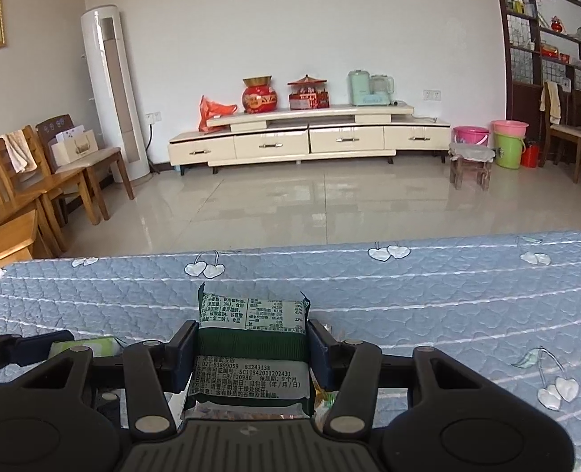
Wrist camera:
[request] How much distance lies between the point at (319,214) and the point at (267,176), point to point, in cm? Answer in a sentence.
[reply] That's roughly 78 centimetres.
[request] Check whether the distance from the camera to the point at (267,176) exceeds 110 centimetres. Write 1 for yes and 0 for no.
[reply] 1
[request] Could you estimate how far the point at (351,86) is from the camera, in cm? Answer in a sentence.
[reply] I'd estimate 235 centimetres.
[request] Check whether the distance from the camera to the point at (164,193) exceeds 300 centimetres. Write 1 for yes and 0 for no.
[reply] 0
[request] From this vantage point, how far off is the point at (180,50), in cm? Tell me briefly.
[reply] Estimated at 233 centimetres.
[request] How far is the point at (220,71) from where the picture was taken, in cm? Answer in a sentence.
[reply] I'd say 241 centimetres.
